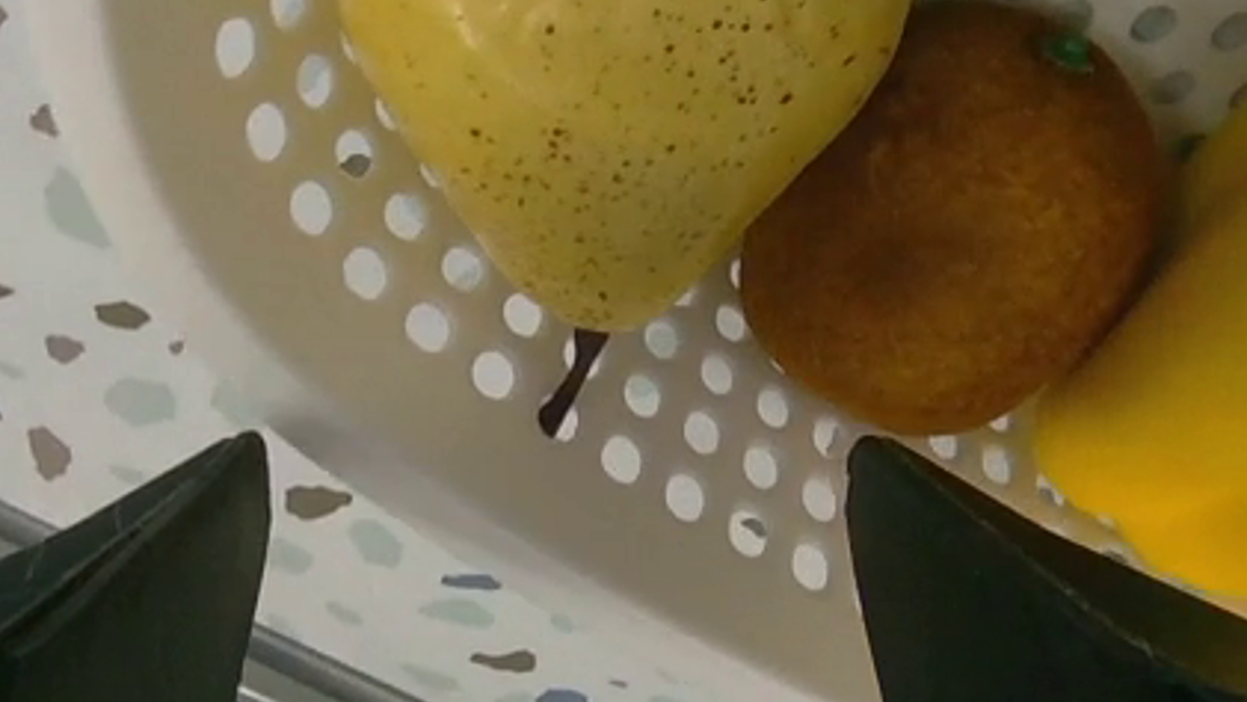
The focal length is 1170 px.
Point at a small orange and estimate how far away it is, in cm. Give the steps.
Position in the image: (958, 217)
Opposite edges: (834, 404), (1100, 51)
Span in pixels = sqrt((1100 - 834)^2 + (404 - 51)^2) = 442 px
True span: about 6.2 cm
Distance from the camera = focal length * true span / span in pixels = 1170 * 6.2 / 442 = 16.4 cm
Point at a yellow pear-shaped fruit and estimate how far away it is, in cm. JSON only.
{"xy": [617, 10], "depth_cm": 11.6}
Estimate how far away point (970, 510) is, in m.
0.112
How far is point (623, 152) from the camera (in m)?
0.126
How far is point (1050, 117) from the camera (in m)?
0.153
